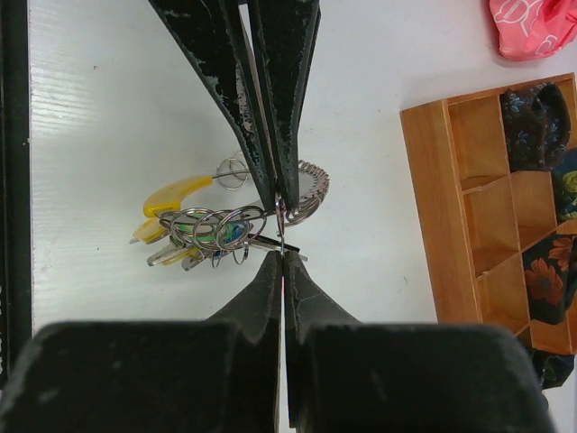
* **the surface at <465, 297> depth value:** 33.8 centimetres
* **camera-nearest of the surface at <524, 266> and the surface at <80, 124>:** the surface at <80, 124>
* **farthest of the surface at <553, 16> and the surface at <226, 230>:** the surface at <553, 16>
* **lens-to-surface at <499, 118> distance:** 34.5 centimetres
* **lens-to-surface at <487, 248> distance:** 39.6 centimetres
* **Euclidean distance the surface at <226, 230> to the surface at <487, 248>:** 35.9 centimetres
